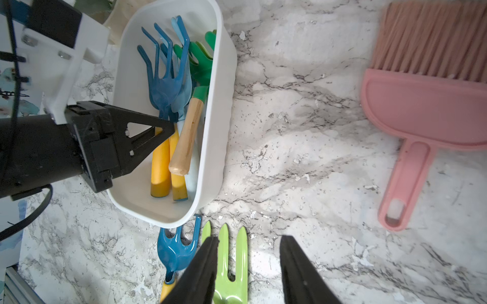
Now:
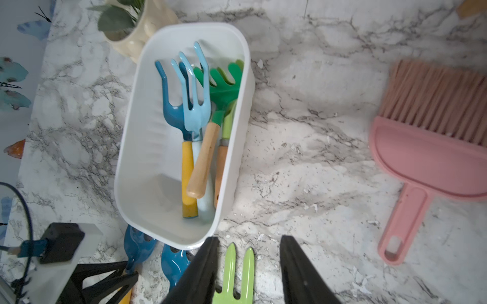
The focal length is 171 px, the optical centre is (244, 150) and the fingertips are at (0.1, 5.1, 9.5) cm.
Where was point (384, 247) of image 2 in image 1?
[384, 213]
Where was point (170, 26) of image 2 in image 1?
[147, 5]
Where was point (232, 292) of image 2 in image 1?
[227, 274]
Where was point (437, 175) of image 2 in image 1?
[440, 125]
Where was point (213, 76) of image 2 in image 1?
[194, 53]
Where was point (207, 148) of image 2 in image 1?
[189, 124]
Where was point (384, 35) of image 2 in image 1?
out of view
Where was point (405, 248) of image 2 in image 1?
[408, 211]
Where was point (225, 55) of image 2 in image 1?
[205, 30]
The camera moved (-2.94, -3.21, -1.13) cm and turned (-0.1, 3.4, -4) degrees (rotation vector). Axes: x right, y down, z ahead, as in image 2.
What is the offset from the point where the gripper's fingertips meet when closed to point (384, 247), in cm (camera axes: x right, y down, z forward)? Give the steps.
In image 1: (384, 213)
Lens distortion: small, but non-square pixels can throw off triangulation
Depth by eye ≈ 17.8 cm
Right of the camera ≈ 14.7 cm
Down from the camera ≈ 9.5 cm
From the fingertips = (right, down, depth) - fingertips = (14.7, 9.5, 17.8) - (0.1, 5.1, 9.5) = (14.6, 4.4, 8.3) cm
Between the fingers? no
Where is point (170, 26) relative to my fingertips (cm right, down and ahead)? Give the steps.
In image 1: (147, 5)
Lens distortion: small
Corrected for the turn = (147, 5) rotated by (0.1, -3.4, 4) degrees = (144, -8)
Parallax in y = -8 - 26 = -34 px
Pixels from centre = -8 - 150 = -158 px
Depth = (focal length × move down - pixels from centre × move ahead) / parallax = (171 × (-3.21) - (-158) × (-1.13)) / (-34) = (-548.91 - 178.54) / (-34) = -727.45 / (-34) = 21.4 cm
Right of the camera ≈ -9.3 cm
Down from the camera ≈ -14.6 cm
From the fingertips = (right, down, depth) - fingertips = (-9.3, -14.6, 21.4) - (0.1, 5.1, 9.5) = (-9.4, -19.7, 11.9) cm
Between the fingers? no
